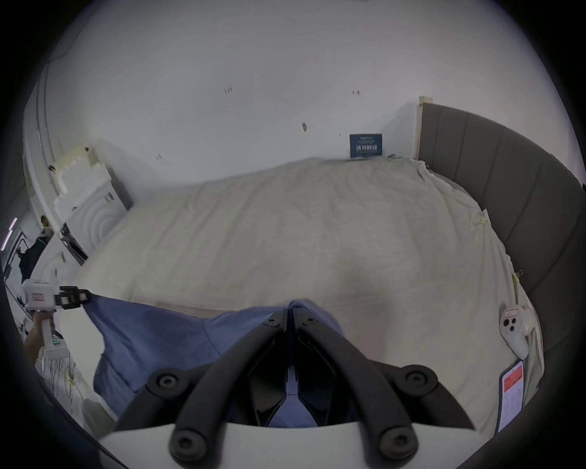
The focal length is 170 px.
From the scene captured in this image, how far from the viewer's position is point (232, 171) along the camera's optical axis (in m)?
0.95

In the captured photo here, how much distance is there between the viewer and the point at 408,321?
22.5 centimetres

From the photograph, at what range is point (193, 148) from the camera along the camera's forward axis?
0.85 m

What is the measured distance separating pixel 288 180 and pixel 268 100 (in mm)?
447

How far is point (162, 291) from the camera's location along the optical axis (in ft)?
1.20

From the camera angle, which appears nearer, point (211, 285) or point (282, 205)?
point (211, 285)

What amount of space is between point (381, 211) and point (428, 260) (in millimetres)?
189

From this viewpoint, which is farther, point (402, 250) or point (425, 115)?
point (425, 115)

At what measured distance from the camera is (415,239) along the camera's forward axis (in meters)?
0.34

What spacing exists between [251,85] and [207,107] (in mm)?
269

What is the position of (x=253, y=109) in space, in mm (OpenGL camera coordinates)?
(-200, 630, -707)

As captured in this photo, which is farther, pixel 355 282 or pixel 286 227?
pixel 286 227

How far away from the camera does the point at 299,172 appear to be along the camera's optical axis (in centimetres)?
73.3

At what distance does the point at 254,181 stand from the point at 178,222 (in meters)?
0.38

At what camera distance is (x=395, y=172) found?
1.911 feet

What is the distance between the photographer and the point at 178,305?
32.9 centimetres

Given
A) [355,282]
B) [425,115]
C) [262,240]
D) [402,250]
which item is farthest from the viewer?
[425,115]

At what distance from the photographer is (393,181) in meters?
0.53

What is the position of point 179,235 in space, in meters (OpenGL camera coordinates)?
(-0.407, -0.003, -0.537)

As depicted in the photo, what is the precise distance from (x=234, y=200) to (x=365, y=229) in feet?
1.62

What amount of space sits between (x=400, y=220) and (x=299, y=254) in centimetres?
27.2

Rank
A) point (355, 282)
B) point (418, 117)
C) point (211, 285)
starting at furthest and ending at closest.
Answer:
point (418, 117) > point (211, 285) > point (355, 282)

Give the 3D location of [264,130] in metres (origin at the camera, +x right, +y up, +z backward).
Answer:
(-0.150, 0.540, -0.784)
